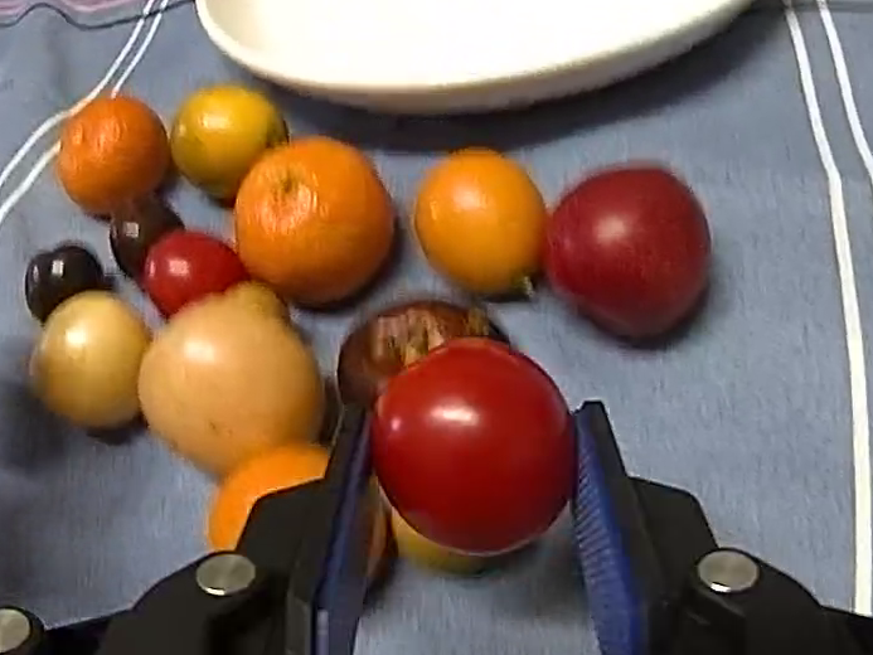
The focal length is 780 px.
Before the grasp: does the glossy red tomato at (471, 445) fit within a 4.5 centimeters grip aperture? yep
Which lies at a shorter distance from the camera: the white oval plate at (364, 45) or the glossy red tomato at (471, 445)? That's the glossy red tomato.
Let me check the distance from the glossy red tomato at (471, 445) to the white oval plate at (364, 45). I get 22.3 centimeters.
